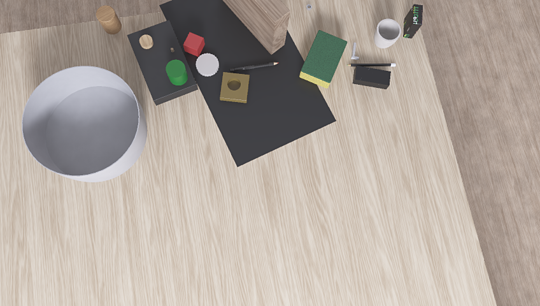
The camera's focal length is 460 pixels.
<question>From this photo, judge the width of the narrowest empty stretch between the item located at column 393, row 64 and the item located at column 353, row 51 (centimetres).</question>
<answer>0.9 cm.</answer>
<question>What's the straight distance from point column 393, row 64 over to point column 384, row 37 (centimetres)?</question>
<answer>7.4 cm.</answer>
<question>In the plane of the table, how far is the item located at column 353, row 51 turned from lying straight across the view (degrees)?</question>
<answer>81°.</answer>
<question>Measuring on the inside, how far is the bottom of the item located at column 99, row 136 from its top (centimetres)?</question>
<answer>9.9 cm.</answer>
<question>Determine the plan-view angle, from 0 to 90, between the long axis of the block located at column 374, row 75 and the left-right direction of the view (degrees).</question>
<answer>9°.</answer>
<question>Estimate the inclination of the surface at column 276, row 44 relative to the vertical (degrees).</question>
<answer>0°.</answer>
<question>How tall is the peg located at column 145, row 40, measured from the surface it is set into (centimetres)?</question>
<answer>1.3 cm.</answer>
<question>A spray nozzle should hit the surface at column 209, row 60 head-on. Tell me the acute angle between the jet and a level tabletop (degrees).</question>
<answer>90°.</answer>
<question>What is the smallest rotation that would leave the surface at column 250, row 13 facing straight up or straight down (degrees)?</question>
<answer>90°.</answer>
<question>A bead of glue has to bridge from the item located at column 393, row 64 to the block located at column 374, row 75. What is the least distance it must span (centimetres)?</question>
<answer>0.7 cm.</answer>
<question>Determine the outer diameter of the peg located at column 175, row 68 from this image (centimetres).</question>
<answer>4.2 cm.</answer>
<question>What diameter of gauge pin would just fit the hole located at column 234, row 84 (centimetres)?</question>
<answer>3.1 cm.</answer>
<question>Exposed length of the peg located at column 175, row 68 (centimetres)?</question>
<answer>4.7 cm.</answer>
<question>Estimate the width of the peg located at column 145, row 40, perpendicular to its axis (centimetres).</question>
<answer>2.9 cm.</answer>
